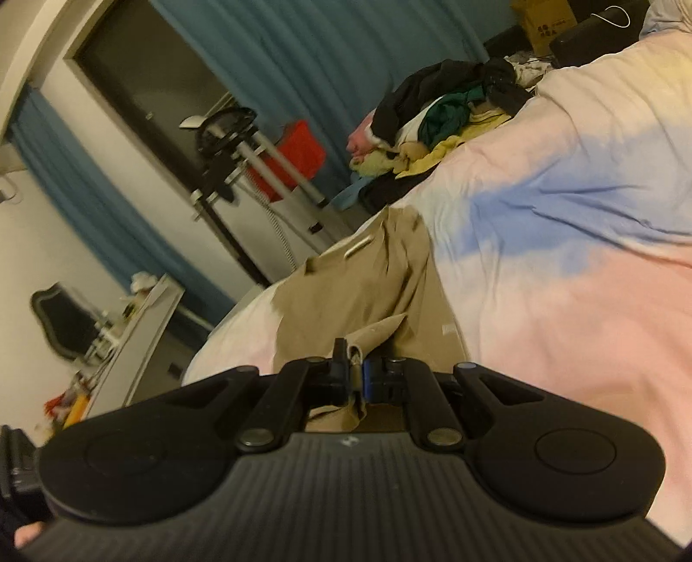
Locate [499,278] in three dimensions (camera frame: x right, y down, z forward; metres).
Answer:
(0.153, 0.006, 0.308)

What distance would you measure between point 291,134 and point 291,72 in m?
0.43

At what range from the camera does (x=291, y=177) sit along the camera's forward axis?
1117 mm

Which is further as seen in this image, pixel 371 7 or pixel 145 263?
pixel 145 263

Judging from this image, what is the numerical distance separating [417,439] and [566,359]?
21.1 centimetres

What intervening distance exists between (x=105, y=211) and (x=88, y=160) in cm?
37.2

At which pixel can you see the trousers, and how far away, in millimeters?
(368, 294), 411 millimeters

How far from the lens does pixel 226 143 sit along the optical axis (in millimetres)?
915

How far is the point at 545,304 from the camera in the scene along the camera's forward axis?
0.817ft

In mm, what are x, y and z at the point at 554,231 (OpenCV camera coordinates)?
(218, -43, 295)

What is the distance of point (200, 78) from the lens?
1.41 m

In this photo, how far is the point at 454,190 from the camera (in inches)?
17.83

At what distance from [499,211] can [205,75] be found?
5.788ft

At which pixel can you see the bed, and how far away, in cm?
(562,260), 26.5 cm

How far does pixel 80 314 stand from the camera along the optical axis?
4.183 feet

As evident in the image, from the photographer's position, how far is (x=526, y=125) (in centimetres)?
42.8

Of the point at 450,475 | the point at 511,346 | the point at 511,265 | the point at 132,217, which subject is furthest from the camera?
the point at 132,217

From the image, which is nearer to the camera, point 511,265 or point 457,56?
point 511,265

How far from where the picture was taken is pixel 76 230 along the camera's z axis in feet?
5.05
